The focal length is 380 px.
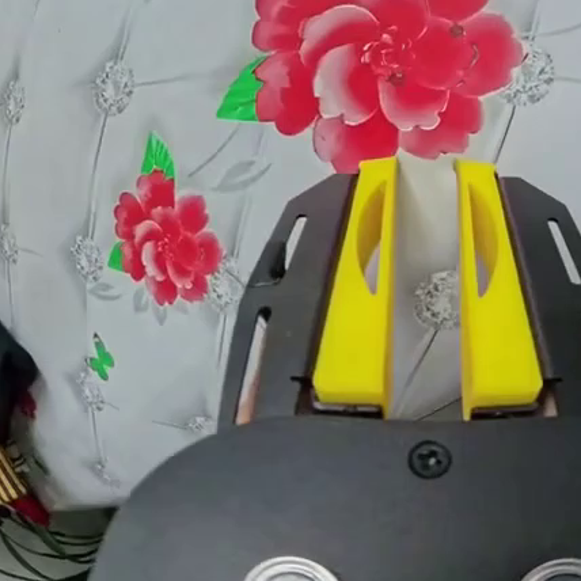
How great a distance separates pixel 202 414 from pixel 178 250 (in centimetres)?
11.3

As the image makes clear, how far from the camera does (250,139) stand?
0.186 m

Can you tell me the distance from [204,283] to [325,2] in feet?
0.533

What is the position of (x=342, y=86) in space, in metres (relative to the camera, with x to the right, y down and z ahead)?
(0.020, -0.093, 0.160)

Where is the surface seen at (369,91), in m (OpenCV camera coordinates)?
(0.033, -0.090, 0.156)

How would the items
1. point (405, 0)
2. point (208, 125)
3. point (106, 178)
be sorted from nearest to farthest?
point (405, 0) < point (208, 125) < point (106, 178)

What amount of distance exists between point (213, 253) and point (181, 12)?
13.1cm

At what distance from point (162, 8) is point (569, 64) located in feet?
0.724

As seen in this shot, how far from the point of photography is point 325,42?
15.5 centimetres

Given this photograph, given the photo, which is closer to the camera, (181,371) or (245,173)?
(245,173)

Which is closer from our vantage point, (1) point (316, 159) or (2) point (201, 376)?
(1) point (316, 159)

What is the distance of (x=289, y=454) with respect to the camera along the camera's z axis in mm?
61

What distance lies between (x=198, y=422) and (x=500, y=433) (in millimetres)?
252

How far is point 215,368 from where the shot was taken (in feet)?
0.807

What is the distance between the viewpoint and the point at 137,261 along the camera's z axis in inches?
9.56

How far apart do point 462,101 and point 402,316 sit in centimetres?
11.0

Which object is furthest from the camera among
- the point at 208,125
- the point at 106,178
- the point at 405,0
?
the point at 106,178

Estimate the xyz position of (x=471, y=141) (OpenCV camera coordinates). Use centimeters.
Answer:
(7.9, -6.5, 14.7)

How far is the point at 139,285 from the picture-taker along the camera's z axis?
0.249 metres

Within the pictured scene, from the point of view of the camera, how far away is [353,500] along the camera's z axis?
54 millimetres

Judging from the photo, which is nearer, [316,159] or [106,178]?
[316,159]

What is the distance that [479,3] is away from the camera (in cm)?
12.1

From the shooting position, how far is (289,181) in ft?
0.612
